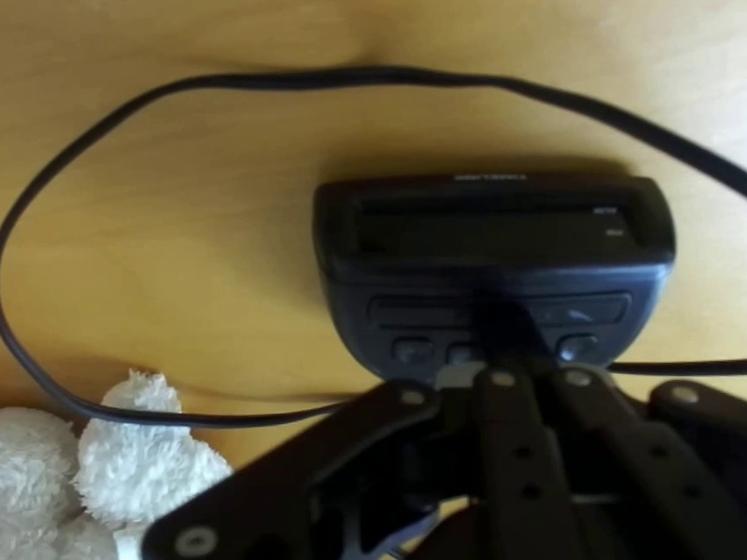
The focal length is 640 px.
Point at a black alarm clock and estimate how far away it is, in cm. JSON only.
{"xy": [552, 243], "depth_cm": 17.2}
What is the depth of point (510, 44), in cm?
17.2
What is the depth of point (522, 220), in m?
0.178
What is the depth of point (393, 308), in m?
0.173
